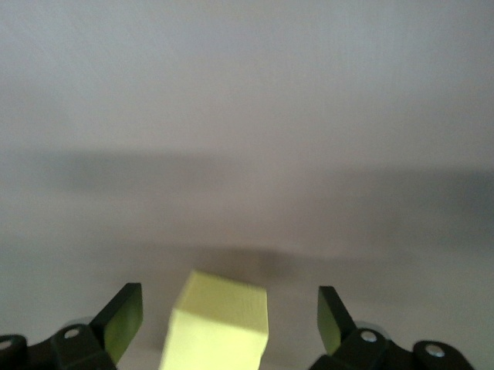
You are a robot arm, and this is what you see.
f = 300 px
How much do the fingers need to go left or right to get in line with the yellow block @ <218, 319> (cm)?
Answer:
0.8 centimetres to the left
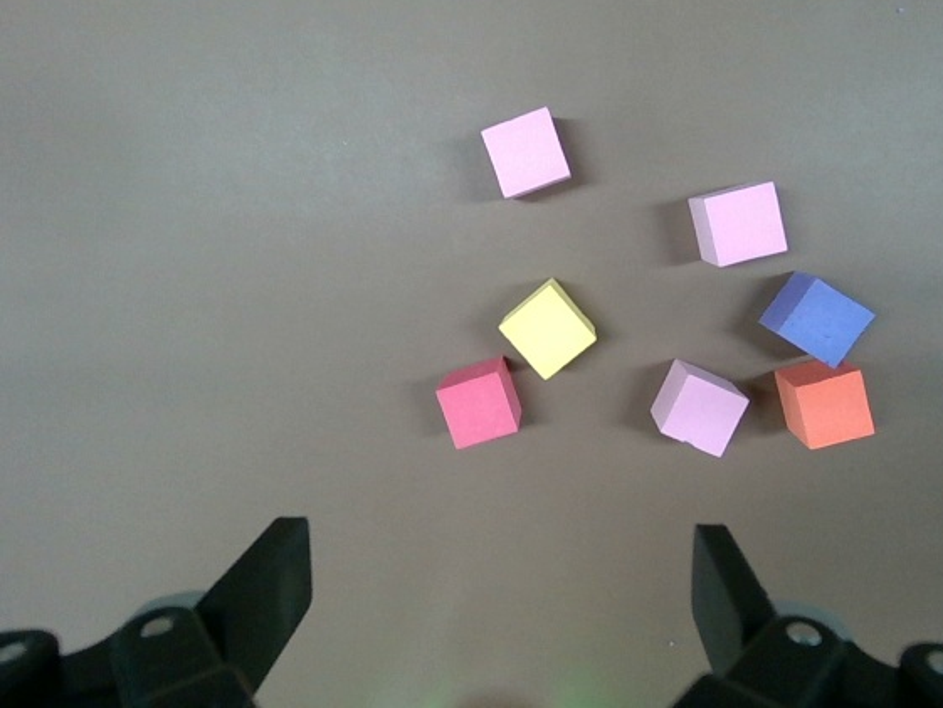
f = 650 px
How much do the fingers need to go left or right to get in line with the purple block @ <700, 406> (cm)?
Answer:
14.9 centimetres to the right
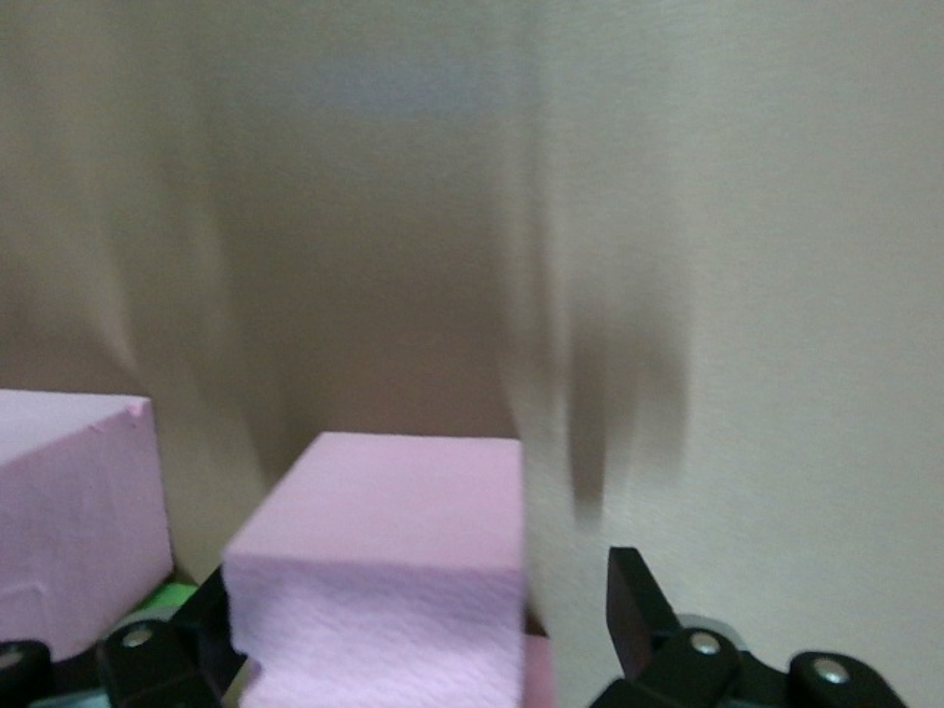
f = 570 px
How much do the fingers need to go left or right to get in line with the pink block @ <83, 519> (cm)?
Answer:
9.4 centimetres to the left
